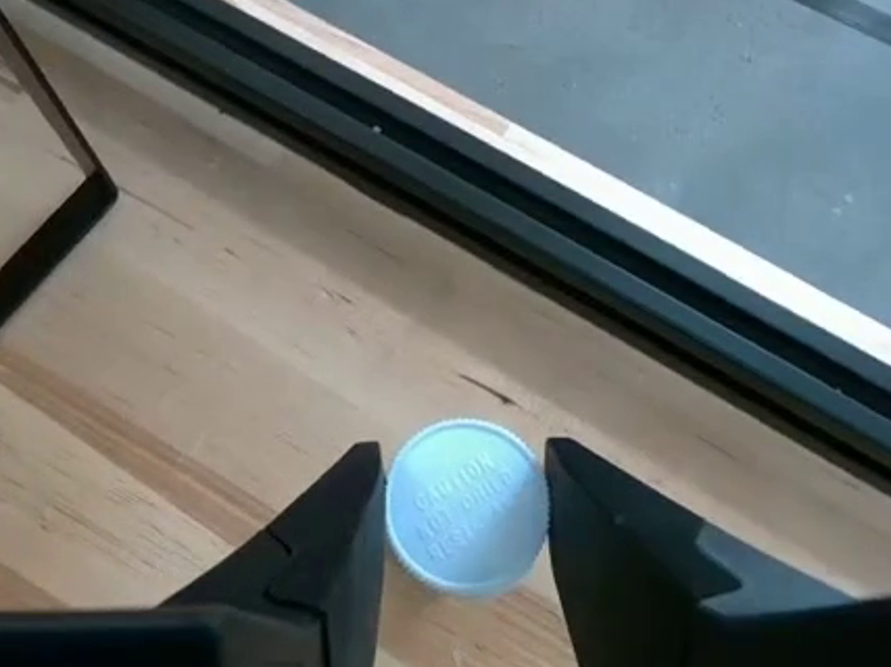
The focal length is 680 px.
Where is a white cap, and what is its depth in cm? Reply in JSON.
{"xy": [468, 501], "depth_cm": 10.2}
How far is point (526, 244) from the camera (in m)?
0.166
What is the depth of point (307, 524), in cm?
7.5
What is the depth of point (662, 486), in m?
0.165
